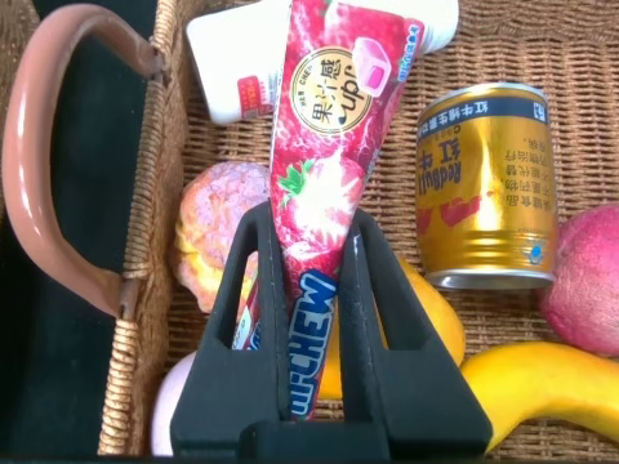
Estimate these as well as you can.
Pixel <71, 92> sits 25.2 cm from the camera.
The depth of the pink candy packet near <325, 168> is 10.3 cm.
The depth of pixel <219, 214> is 18.0 cm.
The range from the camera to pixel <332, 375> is 18.6 cm.
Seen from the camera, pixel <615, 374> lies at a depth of 21.5 cm.
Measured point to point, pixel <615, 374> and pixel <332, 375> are 14.2 cm apart.
